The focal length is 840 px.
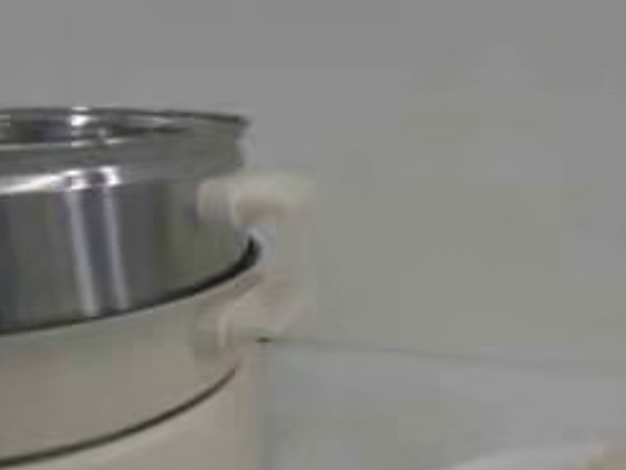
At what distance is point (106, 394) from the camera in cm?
38.5

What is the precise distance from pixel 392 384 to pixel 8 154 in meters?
0.41

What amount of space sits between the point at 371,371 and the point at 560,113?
262mm

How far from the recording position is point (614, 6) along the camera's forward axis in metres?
0.64

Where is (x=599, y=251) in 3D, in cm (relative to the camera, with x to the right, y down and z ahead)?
(23.5, 1.3, 67.3)

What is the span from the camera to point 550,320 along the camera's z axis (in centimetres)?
69.5

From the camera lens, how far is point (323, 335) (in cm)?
76.5

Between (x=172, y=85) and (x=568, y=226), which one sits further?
(x=172, y=85)

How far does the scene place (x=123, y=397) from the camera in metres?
0.39

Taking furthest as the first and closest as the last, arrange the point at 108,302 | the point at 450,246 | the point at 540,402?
the point at 450,246
the point at 540,402
the point at 108,302

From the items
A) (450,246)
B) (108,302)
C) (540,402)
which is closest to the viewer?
(108,302)

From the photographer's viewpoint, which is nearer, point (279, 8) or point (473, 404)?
point (473, 404)

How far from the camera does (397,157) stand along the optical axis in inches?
28.22

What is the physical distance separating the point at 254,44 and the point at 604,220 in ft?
1.09

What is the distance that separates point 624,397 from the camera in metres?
0.64

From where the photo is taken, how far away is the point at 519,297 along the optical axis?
701 mm

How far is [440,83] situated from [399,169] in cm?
7.8

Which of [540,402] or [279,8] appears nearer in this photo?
[540,402]

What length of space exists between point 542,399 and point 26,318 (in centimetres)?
42.0

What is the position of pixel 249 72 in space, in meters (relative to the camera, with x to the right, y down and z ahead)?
(-0.053, -0.138, 0.766)

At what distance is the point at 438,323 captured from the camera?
2.389 ft

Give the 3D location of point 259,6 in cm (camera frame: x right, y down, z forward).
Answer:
(-4.2, -19.1, 75.2)

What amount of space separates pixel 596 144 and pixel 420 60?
15.7 centimetres
